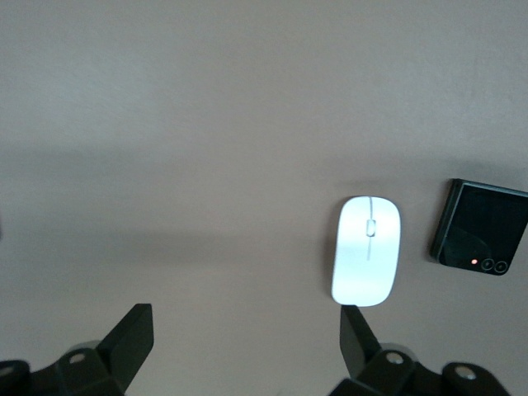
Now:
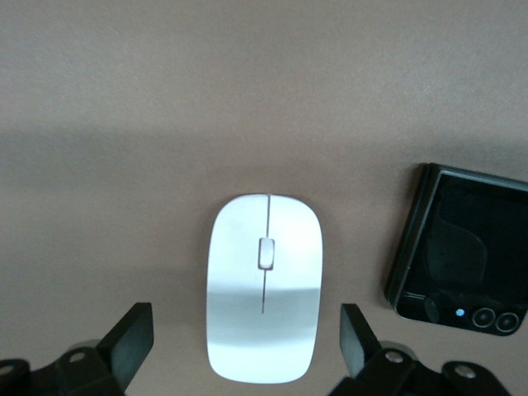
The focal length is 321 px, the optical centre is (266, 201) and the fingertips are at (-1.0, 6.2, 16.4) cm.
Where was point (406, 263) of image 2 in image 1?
[444, 234]
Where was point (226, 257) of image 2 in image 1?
[349, 229]
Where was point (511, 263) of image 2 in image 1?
[502, 233]
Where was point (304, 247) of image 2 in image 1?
[390, 224]
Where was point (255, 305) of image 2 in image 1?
[363, 255]
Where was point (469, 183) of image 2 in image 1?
[479, 190]
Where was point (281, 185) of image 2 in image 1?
[375, 190]
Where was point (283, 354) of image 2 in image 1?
[376, 284]
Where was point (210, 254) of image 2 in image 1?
[339, 227]
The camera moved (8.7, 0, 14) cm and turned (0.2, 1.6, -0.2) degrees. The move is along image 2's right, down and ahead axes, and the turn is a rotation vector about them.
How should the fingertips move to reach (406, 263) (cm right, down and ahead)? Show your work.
Match in image 1: (444, 234)
Lens distortion: small
Without the rotation = (444, 234) rotated by (-0.2, -1.6, 0.2) degrees = (432, 235)
Shift in y = 235 - 263 = -28 px
Pixels from centre = 235 - 201 = 34 px
Depth = (focal length · move down - pixels from centre · move ahead) / shift = (321 · 0 - 34 · 14) / (-28) = (0 - 476) / (-28) = -476 / (-28) = 17.0 cm
Right of the camera = (x - centre x) · depth / focal length = (406 - 266) · 17.0 / 321 = 7.4 cm
Down from the camera = (y - centre y) · depth / focal length = (263 - 201) · 17.0 / 321 = 3.3 cm
From the fingertips = (right, down, depth) - fingertips = (7.4, 3.3, 17.0) - (-1.0, 6.2, 16.4) = (8.4, -2.9, 0.6) cm
Between the fingers? no
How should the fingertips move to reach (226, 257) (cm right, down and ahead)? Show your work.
Match in image 1: (349, 229)
Lens distortion: small
Without the rotation = (349, 229) rotated by (-0.2, -1.6, 0.2) degrees = (339, 230)
Shift in x = 339 - 226 = 113 px
Pixels from centre = 339 - 266 = 73 px
Depth = (focal length · move right - pixels from centre · move ahead) / shift = (321 · 8.7 - 73 · 14) / 113 = (2792.7 - 1022) / 113 = 1770.7 / 113 = 15.7 cm
Right of the camera = (x - centre x) · depth / focal length = (226 - 266) · 15.7 / 321 = -2.0 cm
Down from the camera = (y - centre y) · depth / focal length = (257 - 201) · 15.7 / 321 = 2.7 cm
From the fingertips = (right, down, depth) - fingertips = (-2.0, 2.7, 15.7) - (-1.0, 6.2, 16.4) = (-1.0, -3.5, -0.7) cm
Between the fingers? no
